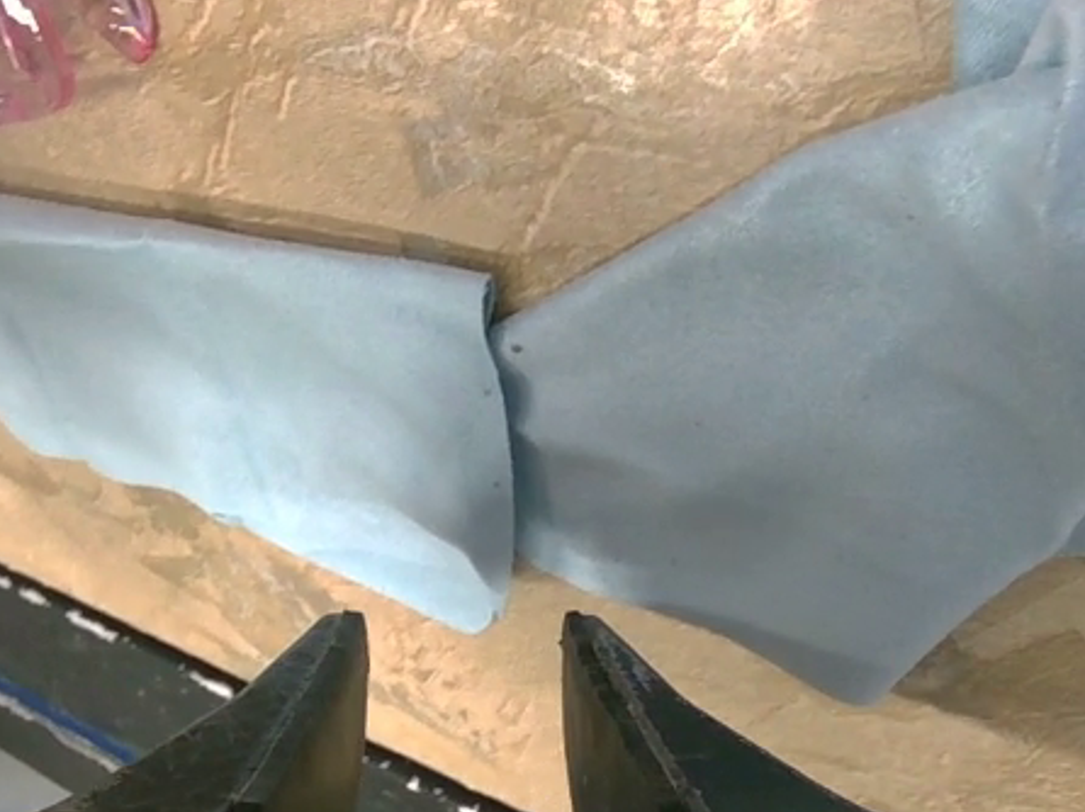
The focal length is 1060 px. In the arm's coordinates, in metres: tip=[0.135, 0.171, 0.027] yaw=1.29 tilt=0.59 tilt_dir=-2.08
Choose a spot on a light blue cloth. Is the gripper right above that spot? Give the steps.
Light blue cloth: at (263, 373)
Where the gripper would land: (546, 587)
Error right in the image ≈ -0.048 m
Error up in the image ≈ 0.027 m
Image right, in the arm's axes = (cos(yaw), sin(yaw)) = (cos(1.29), sin(1.29)) = (0.277, 0.961)
Image up, in the arm's axes = (-sin(yaw), cos(yaw)) = (-0.961, 0.277)
Move = error right · image right + error up · image up = -0.048 · (0.277, 0.961) + 0.027 · (-0.961, 0.277) = (-0.039, -0.039) m
Goal = tip + move = (0.135, 0.171) + (-0.039, -0.039) = (0.096, 0.132) m
Length of the move = √((-0.039)² + (-0.039)²) = 0.055 m
Lined up (within 0.02 m)? 0.055 ≥ 0.02, so no
